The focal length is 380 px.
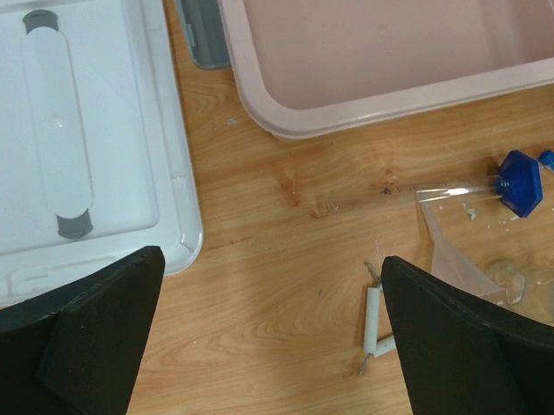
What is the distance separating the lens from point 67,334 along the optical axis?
0.081 m

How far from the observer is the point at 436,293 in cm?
10.0

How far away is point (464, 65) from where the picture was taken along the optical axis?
35.2 cm

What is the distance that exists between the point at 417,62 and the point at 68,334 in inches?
14.09

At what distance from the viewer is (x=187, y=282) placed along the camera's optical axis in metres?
0.332

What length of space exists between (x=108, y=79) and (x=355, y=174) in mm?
235

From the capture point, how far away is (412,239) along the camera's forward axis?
1.130 feet

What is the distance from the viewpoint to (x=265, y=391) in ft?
1.085

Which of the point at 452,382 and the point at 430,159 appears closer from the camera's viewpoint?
the point at 452,382

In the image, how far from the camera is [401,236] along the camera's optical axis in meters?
0.344

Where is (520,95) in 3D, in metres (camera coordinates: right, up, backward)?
(0.228, 0.105, -0.356)

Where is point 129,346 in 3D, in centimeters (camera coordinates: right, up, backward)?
(-4.6, -4.3, -11.6)

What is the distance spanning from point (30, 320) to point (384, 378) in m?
0.326

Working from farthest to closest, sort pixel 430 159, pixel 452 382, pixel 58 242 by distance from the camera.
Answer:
pixel 430 159, pixel 58 242, pixel 452 382

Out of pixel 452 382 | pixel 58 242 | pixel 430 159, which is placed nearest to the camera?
pixel 452 382

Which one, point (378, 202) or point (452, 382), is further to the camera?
point (378, 202)

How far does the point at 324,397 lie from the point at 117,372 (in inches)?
10.64

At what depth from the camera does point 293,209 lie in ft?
1.115

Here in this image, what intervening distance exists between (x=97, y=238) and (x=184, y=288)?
8.7 cm

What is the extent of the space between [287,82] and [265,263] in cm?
16.3

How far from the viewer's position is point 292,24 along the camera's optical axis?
346 mm

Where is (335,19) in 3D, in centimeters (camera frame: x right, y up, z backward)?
(5.3, 17.2, -34.8)
